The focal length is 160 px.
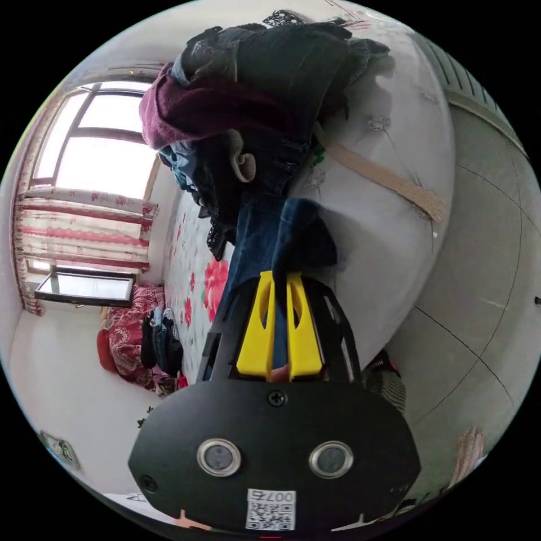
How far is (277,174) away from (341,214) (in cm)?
13.0

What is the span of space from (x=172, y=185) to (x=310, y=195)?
1934 mm

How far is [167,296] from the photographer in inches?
60.01

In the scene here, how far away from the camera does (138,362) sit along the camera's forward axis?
41.29 inches

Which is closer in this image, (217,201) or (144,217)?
(217,201)

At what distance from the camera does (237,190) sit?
28.0 centimetres

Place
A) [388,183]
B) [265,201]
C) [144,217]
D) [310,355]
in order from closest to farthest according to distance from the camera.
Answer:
[310,355] < [388,183] < [265,201] < [144,217]

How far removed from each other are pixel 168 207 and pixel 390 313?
210.7cm

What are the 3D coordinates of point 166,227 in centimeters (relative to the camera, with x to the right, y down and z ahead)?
(-128.0, -60.8, 162.8)

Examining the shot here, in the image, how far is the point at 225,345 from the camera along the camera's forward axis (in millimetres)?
69

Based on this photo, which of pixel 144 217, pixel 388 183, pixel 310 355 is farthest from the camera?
pixel 144 217

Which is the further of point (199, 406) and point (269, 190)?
point (269, 190)

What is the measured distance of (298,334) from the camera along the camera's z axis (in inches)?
2.89

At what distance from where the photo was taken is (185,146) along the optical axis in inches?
6.64

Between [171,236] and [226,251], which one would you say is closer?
[226,251]

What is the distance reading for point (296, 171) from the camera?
235 mm

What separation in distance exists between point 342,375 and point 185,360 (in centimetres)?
101.4

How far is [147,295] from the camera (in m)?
1.59

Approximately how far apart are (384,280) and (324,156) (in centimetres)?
19.8

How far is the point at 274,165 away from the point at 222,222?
0.19 meters

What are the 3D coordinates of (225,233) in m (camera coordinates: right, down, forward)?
(-0.111, -0.105, 0.361)

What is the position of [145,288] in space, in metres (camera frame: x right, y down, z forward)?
(-1.641, 0.135, 1.672)

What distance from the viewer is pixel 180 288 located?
0.89 m
